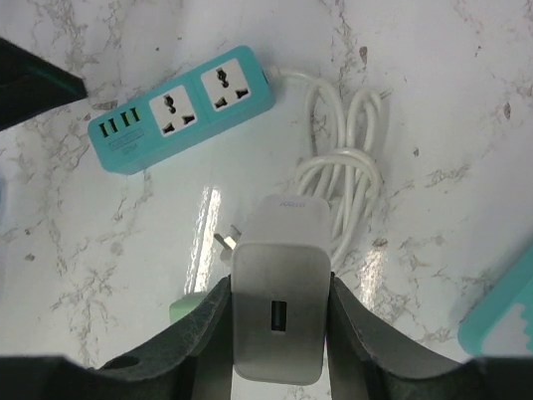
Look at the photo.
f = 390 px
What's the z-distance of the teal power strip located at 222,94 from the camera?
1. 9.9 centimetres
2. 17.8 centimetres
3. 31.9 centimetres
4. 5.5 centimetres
3
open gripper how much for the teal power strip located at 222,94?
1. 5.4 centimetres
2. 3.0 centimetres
1
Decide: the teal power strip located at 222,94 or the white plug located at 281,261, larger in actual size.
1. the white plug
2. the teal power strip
2
